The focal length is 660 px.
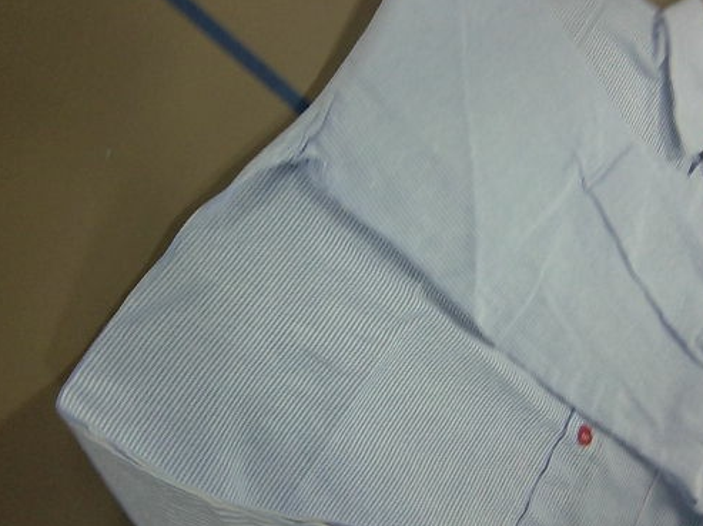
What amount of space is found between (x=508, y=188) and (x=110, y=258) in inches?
9.14

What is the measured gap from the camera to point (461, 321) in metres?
0.397

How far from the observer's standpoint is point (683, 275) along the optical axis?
470mm

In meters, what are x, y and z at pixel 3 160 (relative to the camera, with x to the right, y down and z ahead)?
(-0.160, -0.047, 0.306)

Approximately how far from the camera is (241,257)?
0.347 m

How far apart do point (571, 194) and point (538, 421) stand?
0.479 ft

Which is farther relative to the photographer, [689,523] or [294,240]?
[689,523]

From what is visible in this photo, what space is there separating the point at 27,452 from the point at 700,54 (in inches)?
20.32

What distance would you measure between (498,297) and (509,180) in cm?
7.2

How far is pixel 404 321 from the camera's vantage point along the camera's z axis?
0.382 m

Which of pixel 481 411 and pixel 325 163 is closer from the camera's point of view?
pixel 325 163

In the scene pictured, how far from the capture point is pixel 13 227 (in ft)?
1.004

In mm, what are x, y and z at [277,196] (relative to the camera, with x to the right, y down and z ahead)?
(-40, -36, 356)

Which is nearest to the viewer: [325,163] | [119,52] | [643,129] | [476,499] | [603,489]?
[119,52]

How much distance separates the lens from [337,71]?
1.227 ft

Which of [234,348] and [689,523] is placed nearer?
[234,348]

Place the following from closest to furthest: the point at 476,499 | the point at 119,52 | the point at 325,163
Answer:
the point at 119,52
the point at 325,163
the point at 476,499

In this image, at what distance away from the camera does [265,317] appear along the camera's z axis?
35.0 centimetres

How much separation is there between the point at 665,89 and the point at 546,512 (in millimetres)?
310

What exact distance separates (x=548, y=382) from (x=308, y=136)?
214 mm

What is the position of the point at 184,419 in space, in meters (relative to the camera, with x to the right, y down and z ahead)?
(-0.082, 0.077, 0.331)

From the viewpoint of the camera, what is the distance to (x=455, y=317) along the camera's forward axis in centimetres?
39.6

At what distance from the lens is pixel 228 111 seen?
13.76 inches
